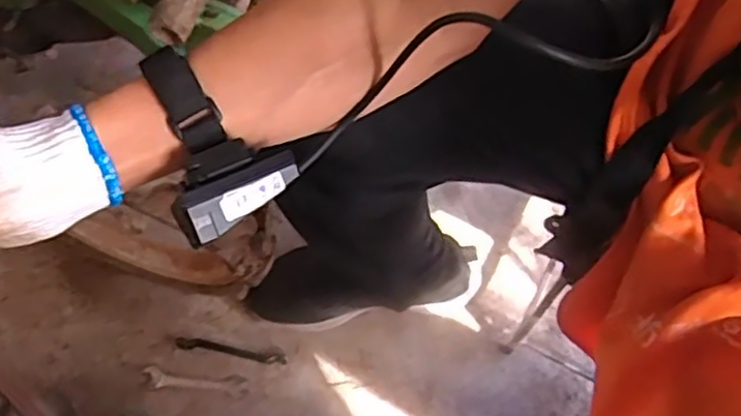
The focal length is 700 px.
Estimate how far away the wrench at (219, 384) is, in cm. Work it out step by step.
Edge pixels: (143, 373), (247, 382)
Real size across the view ≈ 12.5 cm
Size in the image = √((247 − 143)² + (382 − 373)²) = 104 px
Depth = focal length × real size / size in the image = 700 × 12.5 / 104 = 84.1 cm
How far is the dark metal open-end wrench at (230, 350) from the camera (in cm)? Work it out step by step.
Edge pixels: (174, 341), (286, 359)
Real size across the view ≈ 14.0 cm
Size in the image = √((286 − 174)² + (359 − 341)²) = 113 px
Depth = focal length × real size / size in the image = 700 × 14.0 / 113 = 86.7 cm
